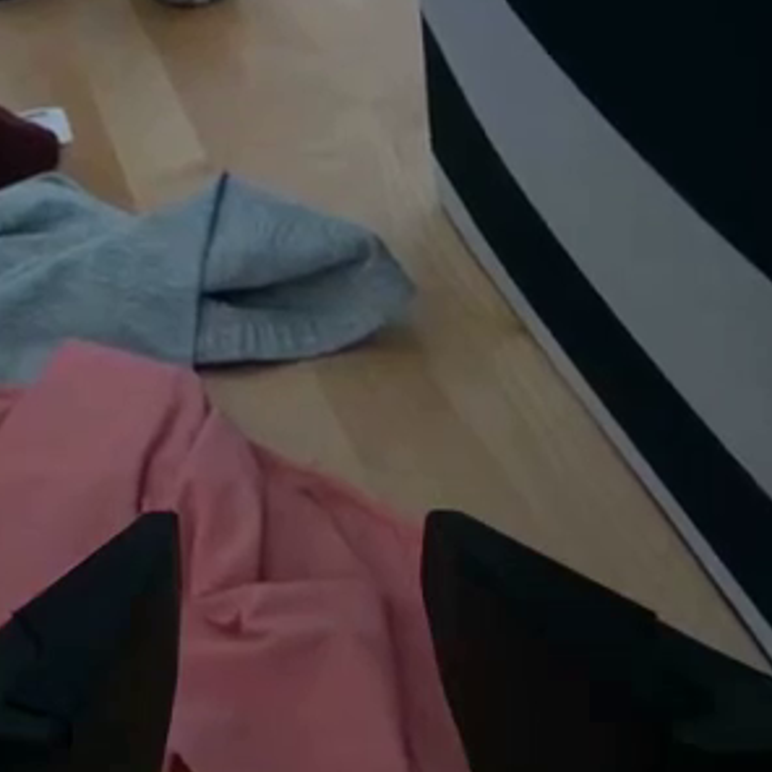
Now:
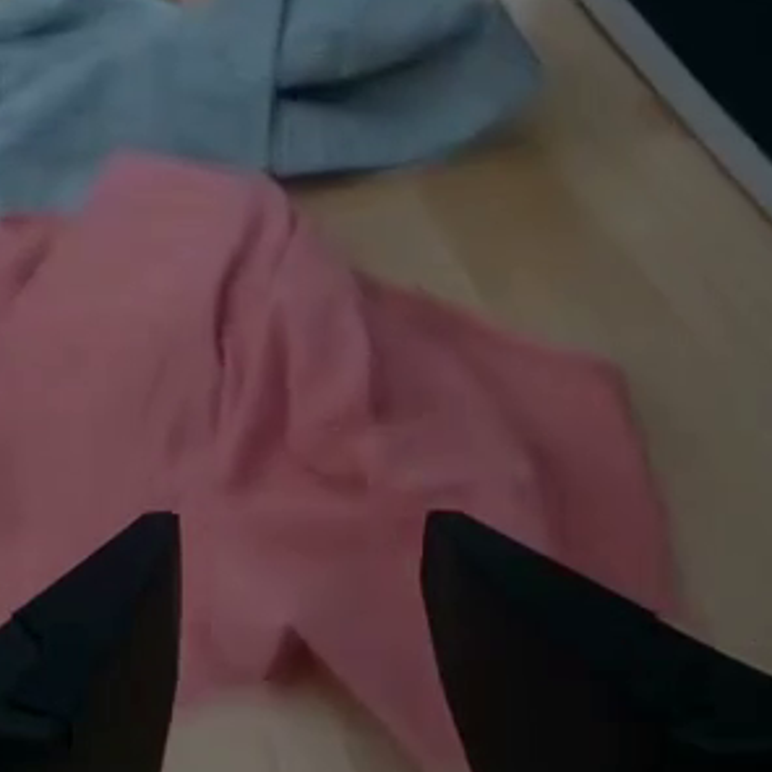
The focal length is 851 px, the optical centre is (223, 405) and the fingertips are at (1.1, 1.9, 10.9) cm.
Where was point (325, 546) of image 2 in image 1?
[213, 682]
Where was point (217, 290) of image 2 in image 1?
[142, 461]
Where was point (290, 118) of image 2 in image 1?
[214, 317]
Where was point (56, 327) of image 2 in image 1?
[6, 484]
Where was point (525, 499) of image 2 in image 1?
[374, 647]
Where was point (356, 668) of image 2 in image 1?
out of view
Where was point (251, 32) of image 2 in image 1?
[183, 248]
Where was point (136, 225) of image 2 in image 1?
[79, 403]
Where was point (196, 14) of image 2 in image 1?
[141, 228]
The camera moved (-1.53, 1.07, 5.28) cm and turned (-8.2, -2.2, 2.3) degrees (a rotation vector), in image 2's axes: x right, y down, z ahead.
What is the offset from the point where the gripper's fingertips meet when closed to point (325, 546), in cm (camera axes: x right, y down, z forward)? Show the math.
In image 1: (213, 682)
Lens distortion: small
Corrected for the turn = (213, 682) rotated by (8.2, 2.2, -2.3) degrees = (254, 552)
Parallax in x = 254 - 325 = -71 px
Pixels from centre = 254 - 223 = 31 px
Depth = (focal length · move right - pixels from centre · move ahead) / parallax = (851 · (-1.53) - 31 · 5.28) / (-71) = (-1302.03 - 163.68) / (-71) = -1465.71 / (-71) = 20.6 cm
Right of the camera = (x - centre x) · depth / focal length = (325 - 223) · 20.6 / 851 = 2.5 cm
Down from the camera = (y - centre y) · depth / focal length = (546 - 405) · 20.6 / 851 = 3.4 cm
Offset = (right, down, depth) - fingertips = (2.5, 3.4, 20.6) - (1.1, 1.9, 10.9) = (1.4, 1.5, 9.7) cm
If I closed now, would that point be between the fingertips? no
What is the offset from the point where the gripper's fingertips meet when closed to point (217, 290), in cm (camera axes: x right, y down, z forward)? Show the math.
In image 1: (142, 461)
Lens distortion: small
Corrected for the turn = (142, 461) rotated by (8.2, 2.2, -2.3) degrees = (175, 342)
Parallax in y = 342 - 290 = 52 px
Pixels from centre = 342 - 405 = -63 px
Depth = (focal length · move down - pixels from centre · move ahead) / parallax = (851 · 1.07 - (-63) · 5.28) / 52 = (910.57 - (-332.64)) / 52 = 1243.21 / 52 = 23.9 cm
Right of the camera = (x - centre x) · depth / focal length = (217 - 223) · 23.9 / 851 = -0.2 cm
Down from the camera = (y - centre y) · depth / focal length = (290 - 405) · 23.9 / 851 = -3.2 cm
Offset = (right, down, depth) - fingertips = (-0.2, -3.2, 23.9) - (1.1, 1.9, 10.9) = (-1.3, -5.1, 13.0) cm
If I closed now, would that point be between the fingertips? no
